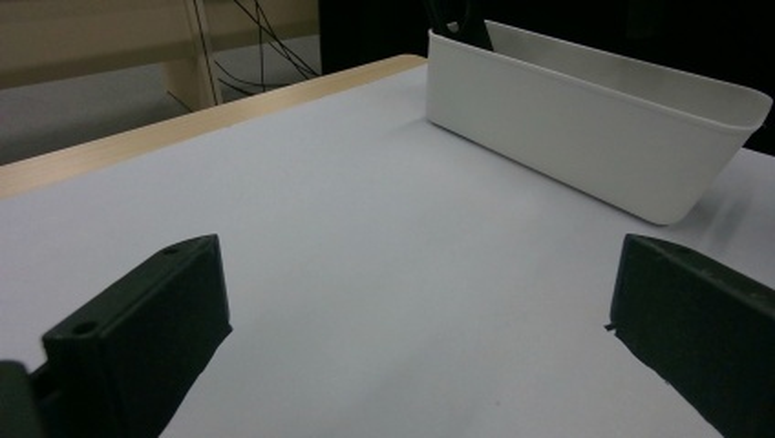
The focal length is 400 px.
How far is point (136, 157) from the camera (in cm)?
35.3
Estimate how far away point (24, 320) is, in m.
0.219
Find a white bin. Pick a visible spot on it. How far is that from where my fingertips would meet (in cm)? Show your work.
Where the fingertips would meet: pixel (421, 245), depth ≈ 11.4 cm
White bin: pixel (627, 126), depth ≈ 30.2 cm
Ahead = object depth - fingertip depth = 30.2 - 11.4 = 18.8 cm
Right of the fingertips ≈ 17.5 cm
Down from the fingertips ≈ -7.9 cm
Distance = √(ahead² + right² + down²) = √(18.8² + 17.5² + (-7.9)²) = 26.9 cm
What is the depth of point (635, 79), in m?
0.371
